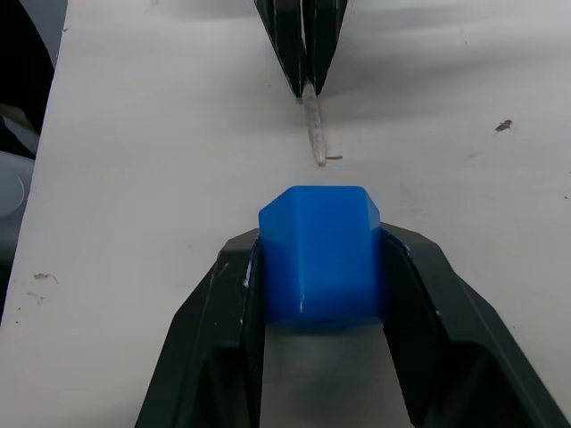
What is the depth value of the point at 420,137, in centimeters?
12.2
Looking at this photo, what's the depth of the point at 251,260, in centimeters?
7.4
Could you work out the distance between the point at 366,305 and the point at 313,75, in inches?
3.3
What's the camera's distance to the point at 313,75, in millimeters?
122
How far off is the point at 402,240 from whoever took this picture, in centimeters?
7.8
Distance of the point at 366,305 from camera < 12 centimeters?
yes
